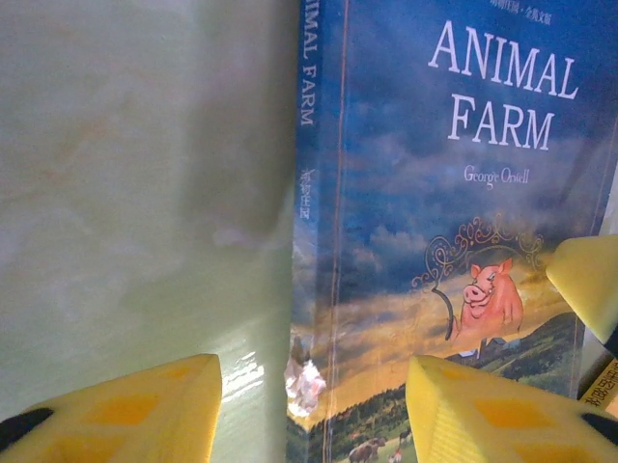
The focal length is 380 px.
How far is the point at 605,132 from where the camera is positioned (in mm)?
152

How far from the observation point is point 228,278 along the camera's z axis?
101mm

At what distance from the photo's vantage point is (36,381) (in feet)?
0.274

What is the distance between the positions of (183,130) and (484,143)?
0.301 feet

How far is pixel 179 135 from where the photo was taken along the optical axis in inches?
3.54

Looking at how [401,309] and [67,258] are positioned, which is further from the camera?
[401,309]

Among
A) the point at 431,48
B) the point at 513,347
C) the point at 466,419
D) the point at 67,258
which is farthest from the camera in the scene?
the point at 513,347

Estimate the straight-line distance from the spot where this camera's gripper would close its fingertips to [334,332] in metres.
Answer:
0.010

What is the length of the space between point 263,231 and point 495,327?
9.7 centimetres

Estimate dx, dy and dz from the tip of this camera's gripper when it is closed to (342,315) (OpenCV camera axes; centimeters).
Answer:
(0.8, -0.7, 0.9)

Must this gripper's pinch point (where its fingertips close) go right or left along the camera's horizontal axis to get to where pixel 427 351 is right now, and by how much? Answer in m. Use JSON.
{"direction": "right", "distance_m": 0.037}

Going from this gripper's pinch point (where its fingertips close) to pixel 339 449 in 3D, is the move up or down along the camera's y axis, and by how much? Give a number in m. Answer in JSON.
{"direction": "down", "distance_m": 0.035}

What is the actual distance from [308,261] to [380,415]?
0.186 feet

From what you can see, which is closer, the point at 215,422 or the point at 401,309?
the point at 215,422

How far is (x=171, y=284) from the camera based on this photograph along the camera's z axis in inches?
3.71

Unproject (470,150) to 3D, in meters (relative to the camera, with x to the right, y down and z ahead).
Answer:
(0.051, -0.025, 0.119)

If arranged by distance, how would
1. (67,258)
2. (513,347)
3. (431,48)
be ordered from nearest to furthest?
1. (67,258)
2. (431,48)
3. (513,347)

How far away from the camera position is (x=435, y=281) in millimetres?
121

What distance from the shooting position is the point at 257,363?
10.9 cm

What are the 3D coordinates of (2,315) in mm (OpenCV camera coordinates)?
(-64, 18, 79)

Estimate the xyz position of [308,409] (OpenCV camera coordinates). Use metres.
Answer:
(0.000, 0.049, 0.104)

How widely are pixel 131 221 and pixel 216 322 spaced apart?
0.034 meters

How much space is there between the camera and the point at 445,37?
106mm

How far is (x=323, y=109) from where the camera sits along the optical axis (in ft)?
0.303

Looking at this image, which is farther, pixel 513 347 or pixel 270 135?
pixel 513 347

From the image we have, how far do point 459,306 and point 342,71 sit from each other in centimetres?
8.5

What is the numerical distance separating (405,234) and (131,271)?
74mm
